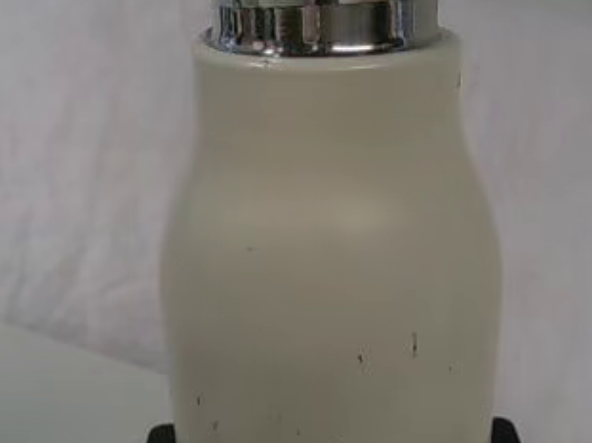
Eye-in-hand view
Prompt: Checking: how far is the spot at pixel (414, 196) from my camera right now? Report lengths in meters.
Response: 0.122 meters

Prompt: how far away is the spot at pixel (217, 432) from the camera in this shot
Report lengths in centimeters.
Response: 13.9 centimeters

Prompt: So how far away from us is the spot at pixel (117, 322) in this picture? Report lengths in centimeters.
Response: 64.9 centimeters

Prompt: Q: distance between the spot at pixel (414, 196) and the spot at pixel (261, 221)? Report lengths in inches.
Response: 1.0 inches

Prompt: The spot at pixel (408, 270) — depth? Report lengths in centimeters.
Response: 12.3 centimeters

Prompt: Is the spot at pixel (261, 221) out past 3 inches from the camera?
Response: yes

